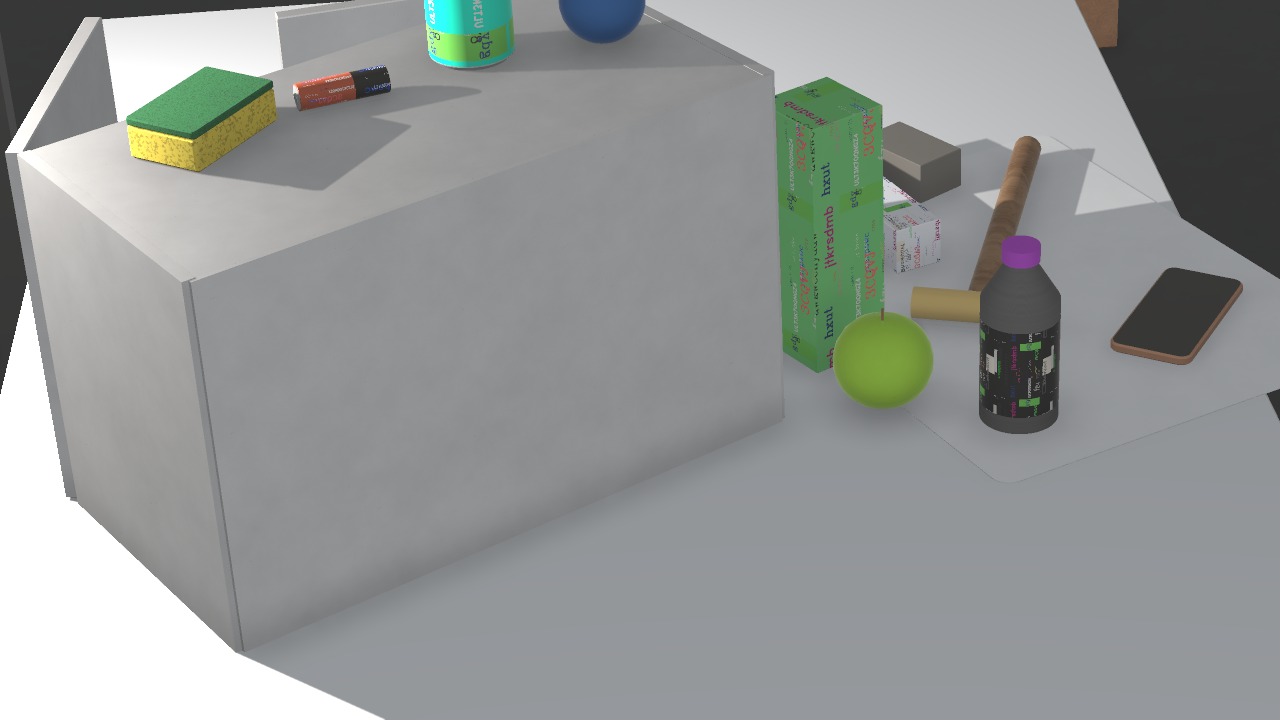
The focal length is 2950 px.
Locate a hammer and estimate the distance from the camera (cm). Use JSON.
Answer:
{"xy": [991, 246], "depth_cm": 253.4}

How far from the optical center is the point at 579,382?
2.209m

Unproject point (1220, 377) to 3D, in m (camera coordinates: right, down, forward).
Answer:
(0.467, 0.014, 2.377)

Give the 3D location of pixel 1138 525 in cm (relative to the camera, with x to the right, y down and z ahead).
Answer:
(37.2, 12.3, 220.2)

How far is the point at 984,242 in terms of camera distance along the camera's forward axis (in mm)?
2552

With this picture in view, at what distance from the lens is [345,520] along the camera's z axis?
6.979ft

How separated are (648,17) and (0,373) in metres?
2.218

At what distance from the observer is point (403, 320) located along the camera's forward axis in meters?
2.087

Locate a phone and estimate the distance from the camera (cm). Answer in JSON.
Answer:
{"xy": [1176, 316], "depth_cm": 244.9}

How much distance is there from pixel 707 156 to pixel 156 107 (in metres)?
0.405

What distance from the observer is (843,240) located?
2.371 m

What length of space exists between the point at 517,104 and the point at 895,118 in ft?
2.373

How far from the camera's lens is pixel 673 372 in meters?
2.263

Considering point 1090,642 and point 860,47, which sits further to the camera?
point 860,47

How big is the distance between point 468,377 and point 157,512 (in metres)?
0.249

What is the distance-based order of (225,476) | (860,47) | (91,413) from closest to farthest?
(225,476) < (91,413) < (860,47)

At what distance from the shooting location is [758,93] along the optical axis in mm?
2202

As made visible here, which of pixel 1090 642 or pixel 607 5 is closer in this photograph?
pixel 1090 642

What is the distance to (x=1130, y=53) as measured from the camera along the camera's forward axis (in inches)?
198.71
